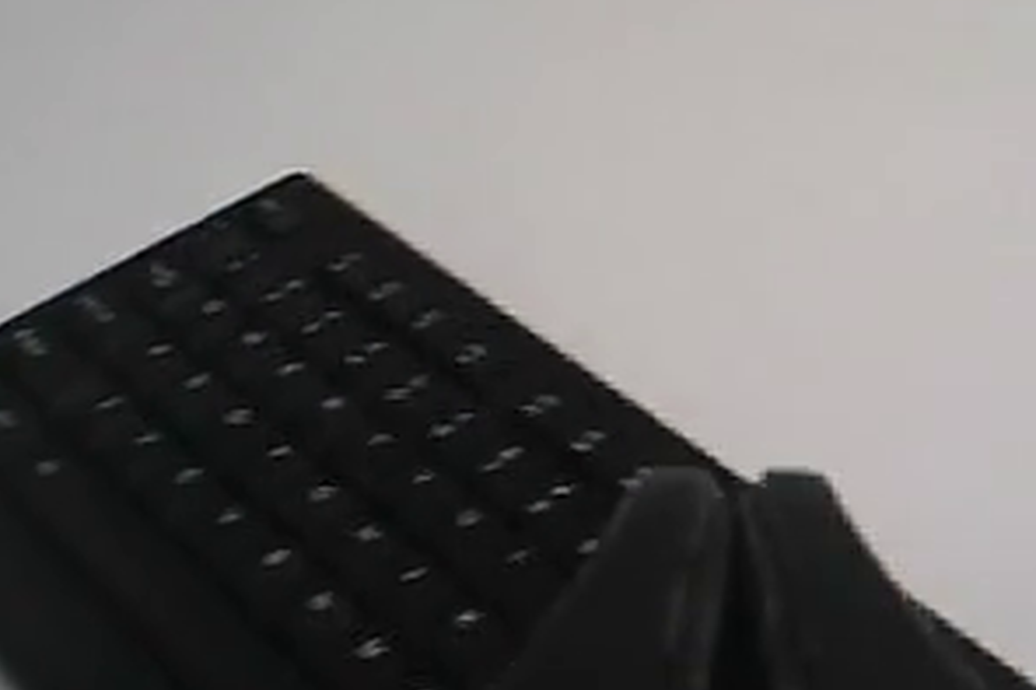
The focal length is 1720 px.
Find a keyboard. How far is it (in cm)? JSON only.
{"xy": [264, 492], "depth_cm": 42.0}
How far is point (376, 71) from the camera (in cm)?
61.3
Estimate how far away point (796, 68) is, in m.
0.615
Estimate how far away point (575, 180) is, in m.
0.561
